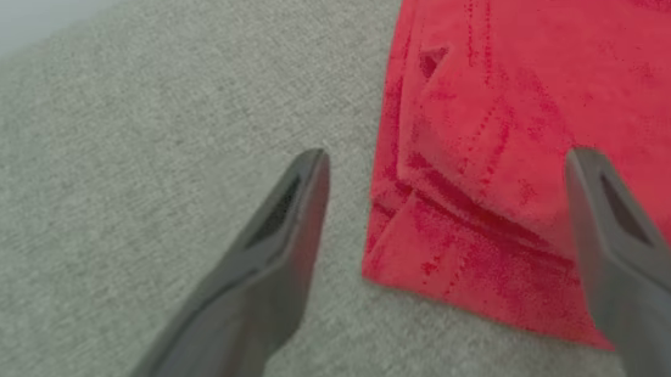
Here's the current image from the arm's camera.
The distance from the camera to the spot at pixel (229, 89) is 171 millimeters.
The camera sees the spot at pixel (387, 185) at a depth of 134 millimeters.
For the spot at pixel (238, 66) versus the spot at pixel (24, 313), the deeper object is the spot at pixel (238, 66).
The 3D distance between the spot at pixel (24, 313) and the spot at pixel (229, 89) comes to 71 millimeters.
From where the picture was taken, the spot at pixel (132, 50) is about 197 millimeters away.
